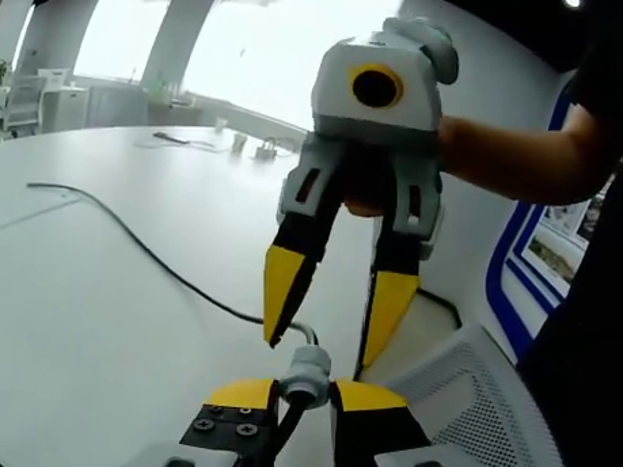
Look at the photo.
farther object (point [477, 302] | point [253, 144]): point [477, 302]
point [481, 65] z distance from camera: 1.80 meters
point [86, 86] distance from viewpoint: 2.87 meters
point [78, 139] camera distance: 0.73 meters
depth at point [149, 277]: 0.35 meters
